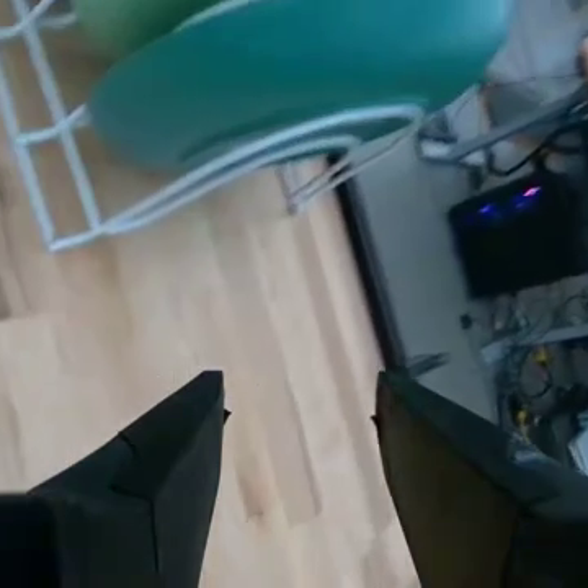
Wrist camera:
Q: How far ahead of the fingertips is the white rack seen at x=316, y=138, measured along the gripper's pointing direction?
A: About 7.5 in.
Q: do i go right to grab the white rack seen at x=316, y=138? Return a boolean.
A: True
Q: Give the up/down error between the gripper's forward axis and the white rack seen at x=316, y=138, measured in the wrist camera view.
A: Up by 1.5 in.
